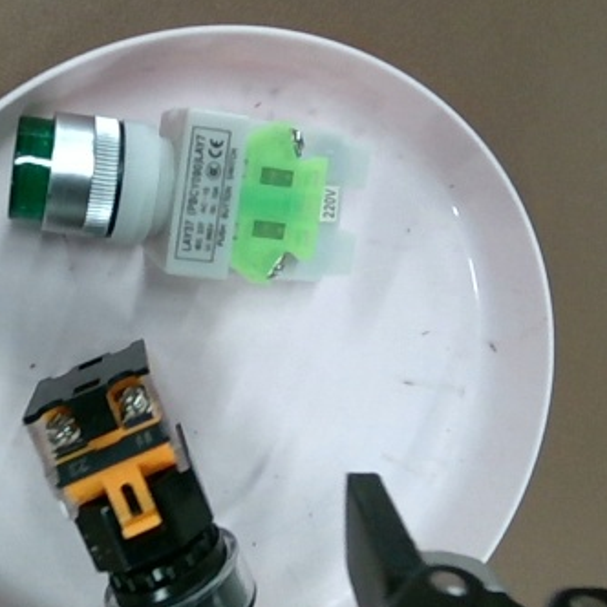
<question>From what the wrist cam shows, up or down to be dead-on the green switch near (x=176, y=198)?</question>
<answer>Up</answer>
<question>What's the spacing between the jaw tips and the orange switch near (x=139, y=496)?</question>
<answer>0.7 inches</answer>
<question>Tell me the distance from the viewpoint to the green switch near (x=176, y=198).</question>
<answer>6.0 inches</answer>
